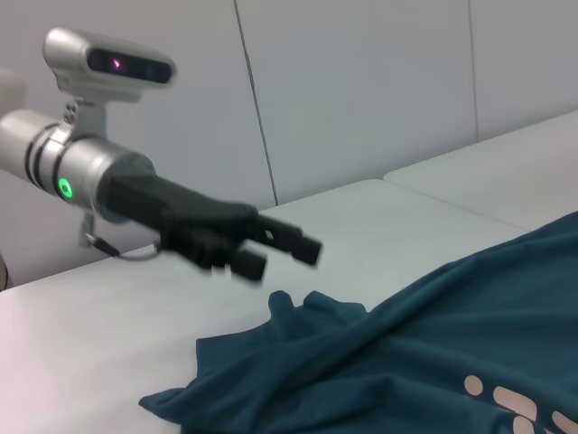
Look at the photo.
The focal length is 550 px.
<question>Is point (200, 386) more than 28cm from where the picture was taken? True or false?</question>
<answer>true</answer>
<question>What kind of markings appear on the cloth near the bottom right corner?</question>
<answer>pale rounded spots</answer>
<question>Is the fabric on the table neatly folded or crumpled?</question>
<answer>crumpled</answer>
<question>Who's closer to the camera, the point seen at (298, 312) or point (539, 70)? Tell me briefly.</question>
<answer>It looks like the point seen at (298, 312) is nearer.</answer>
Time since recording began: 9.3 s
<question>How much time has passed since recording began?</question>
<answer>9.3 seconds</answer>
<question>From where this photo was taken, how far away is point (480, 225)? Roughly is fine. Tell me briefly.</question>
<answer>The depth is 66cm.</answer>
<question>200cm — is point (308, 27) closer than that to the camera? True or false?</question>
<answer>true</answer>
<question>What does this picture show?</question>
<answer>A robot arm with a dark gripper and a mounted camera hovers over a crumpled dark teal cloth on a white table, with pale panels behind.</answer>
